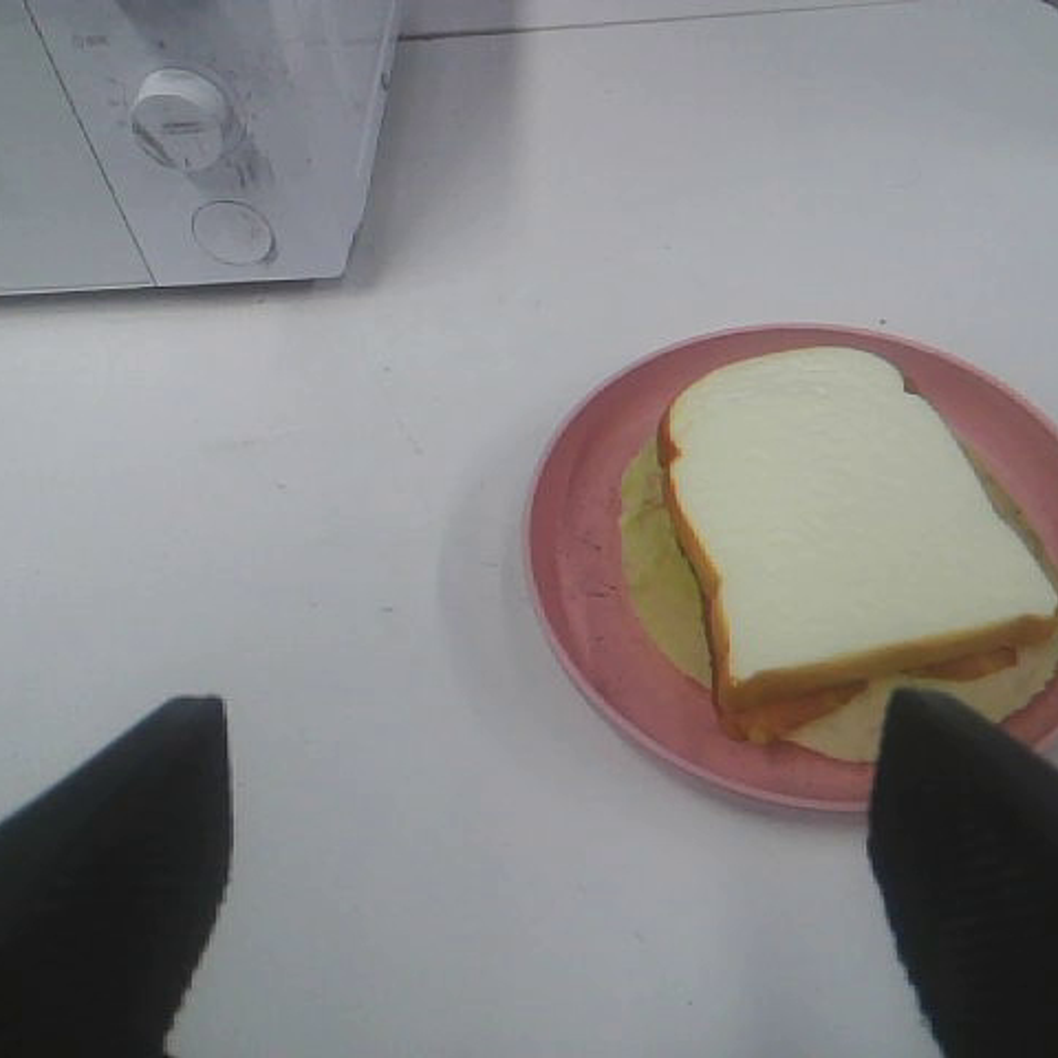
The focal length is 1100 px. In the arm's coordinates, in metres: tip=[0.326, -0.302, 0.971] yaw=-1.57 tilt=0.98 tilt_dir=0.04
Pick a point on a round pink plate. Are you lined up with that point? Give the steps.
Round pink plate: at (585, 574)
Spot straight below the gripper: below the picture
Offset right in the picture: about 0.003 m
Offset up in the picture: about 0.170 m
Picture right, in the arm's axes = (cos(yaw), sin(yaw)) = (cos(-1.57), sin(-1.57)) = (0.001, -1.000)
Picture up, in the arm's axes = (-sin(yaw), cos(yaw)) = (1.000, 0.001)
Move = offset right * picture right + offset up * picture up = 0.003 * (0.001, -1.000) + 0.170 * (1.000, 0.001) = (0.170, -0.003) m
Goal = tip + move = (0.326, -0.302) + (0.170, -0.003) = (0.496, -0.305) m
Length of the move = sqrt(0.170^2 + (-0.003)^2) = 0.170 m
Lined up (within 0.02 m)? 0.170 >= 0.02, so no
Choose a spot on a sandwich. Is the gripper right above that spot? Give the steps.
Sandwich: at (849, 532)
Spot straight below the gripper: below the picture
Offset right in the picture: about 0.093 m
Offset up in the picture: about 0.155 m
Picture right, in the arm's axes = (cos(yaw), sin(yaw)) = (cos(-1.57), sin(-1.57)) = (0.001, -1.000)
Picture up, in the arm's axes = (-sin(yaw), cos(yaw)) = (1.000, 0.001)
Move = offset right * picture right + offset up * picture up = 0.093 * (0.001, -1.000) + 0.155 * (1.000, 0.001) = (0.155, -0.093) m
Goal = tip + move = (0.326, -0.302) + (0.155, -0.093) = (0.481, -0.395) m
Length of the move = sqrt(0.155^2 + (-0.093)^2) = 0.181 m
Lined up (within 0.02 m)? 0.181 >= 0.02, so no
